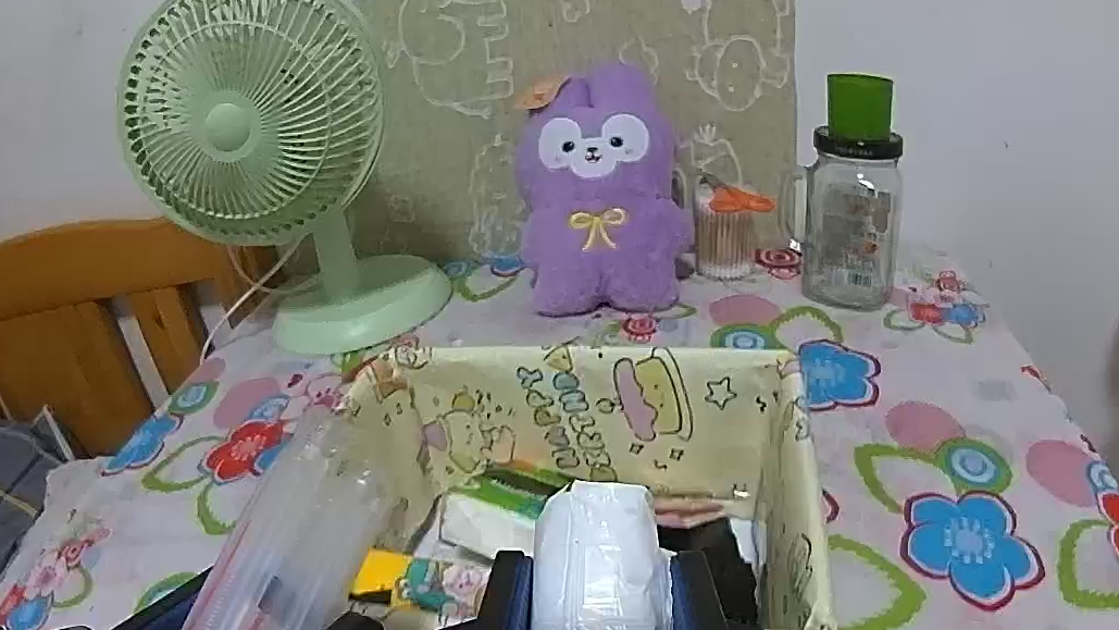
width of the purple plush toy?
(a) 123mm
(b) 178mm
(c) 85mm
(a) 123mm

When you look at this picture and think about how far things are from the camera, which would you say is nearer, the green lid or the purple plush toy?
(a) the purple plush toy
(b) the green lid
(b) the green lid

